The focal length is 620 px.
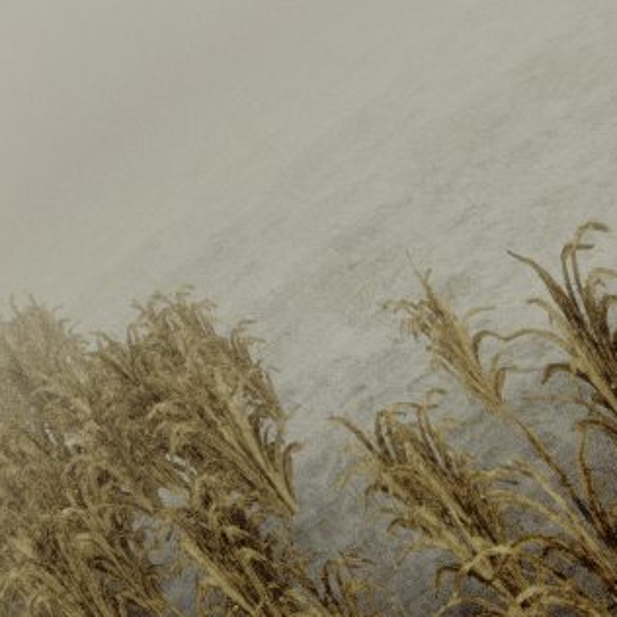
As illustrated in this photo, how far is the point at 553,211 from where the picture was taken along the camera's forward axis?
26.0ft

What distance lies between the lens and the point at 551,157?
9003mm

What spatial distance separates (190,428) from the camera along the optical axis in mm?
5493

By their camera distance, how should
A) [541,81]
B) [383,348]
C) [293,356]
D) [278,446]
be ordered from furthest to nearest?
[541,81]
[293,356]
[383,348]
[278,446]

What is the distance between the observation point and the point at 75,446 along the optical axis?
22.0ft

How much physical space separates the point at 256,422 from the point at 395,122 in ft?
34.0

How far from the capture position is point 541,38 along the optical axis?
1330cm

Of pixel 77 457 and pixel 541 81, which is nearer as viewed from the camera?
pixel 77 457

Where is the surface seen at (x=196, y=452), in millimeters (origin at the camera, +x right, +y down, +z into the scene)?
(-1181, 1440, 6432)

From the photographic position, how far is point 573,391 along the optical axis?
5605mm

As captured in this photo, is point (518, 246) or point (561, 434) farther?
point (518, 246)

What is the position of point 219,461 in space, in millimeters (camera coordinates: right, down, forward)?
(-879, 1427, 6018)

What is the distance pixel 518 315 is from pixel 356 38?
26.0 metres

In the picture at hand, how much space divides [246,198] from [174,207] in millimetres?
5874

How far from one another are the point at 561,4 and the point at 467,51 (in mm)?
2146

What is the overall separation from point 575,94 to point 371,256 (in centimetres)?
407

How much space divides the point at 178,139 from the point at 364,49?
58.6 feet

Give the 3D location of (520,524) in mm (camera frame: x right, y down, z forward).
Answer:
(1420, 1476, 4882)

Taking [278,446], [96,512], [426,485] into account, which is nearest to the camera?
[426,485]

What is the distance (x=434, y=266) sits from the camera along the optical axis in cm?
838

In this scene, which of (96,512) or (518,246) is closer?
(96,512)
